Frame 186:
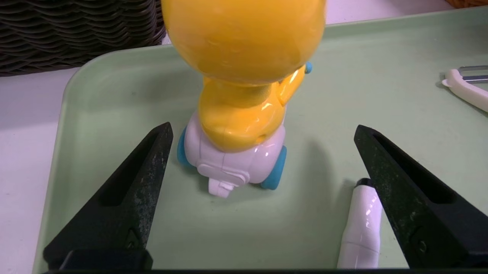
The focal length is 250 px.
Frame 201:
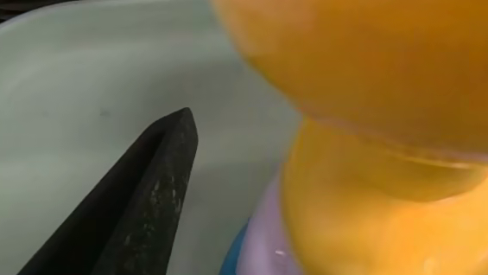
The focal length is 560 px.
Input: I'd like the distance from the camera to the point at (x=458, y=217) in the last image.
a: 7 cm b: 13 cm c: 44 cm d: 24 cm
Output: a: 7 cm
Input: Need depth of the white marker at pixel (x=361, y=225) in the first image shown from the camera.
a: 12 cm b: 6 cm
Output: a: 12 cm
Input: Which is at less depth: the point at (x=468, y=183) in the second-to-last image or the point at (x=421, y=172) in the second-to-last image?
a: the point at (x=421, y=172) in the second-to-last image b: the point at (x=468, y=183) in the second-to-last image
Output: a: the point at (x=421, y=172) in the second-to-last image
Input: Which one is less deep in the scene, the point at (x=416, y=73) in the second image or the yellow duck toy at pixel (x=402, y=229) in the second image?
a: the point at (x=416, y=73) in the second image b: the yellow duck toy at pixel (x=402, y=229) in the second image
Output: a: the point at (x=416, y=73) in the second image
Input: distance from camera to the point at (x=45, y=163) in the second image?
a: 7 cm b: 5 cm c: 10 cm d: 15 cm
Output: d: 15 cm
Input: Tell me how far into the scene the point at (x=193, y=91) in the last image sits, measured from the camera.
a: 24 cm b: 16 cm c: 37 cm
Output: b: 16 cm
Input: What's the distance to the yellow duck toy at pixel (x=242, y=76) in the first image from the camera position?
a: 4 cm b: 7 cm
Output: b: 7 cm
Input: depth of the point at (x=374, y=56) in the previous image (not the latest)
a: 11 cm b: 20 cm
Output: b: 20 cm
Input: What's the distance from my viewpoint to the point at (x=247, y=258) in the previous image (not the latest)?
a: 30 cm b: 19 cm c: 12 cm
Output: c: 12 cm
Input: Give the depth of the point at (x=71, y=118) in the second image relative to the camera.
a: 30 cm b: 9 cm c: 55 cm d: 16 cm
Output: d: 16 cm
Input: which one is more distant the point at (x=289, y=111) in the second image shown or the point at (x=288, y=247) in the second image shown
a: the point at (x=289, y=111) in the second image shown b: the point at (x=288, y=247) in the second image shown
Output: a: the point at (x=289, y=111) in the second image shown
